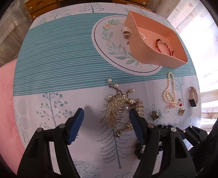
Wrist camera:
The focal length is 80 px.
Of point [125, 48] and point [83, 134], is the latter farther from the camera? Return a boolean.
false
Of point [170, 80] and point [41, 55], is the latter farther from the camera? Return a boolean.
false
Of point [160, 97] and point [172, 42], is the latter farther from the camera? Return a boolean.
true
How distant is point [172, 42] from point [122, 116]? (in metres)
0.281 meters
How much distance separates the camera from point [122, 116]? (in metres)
0.134 meters
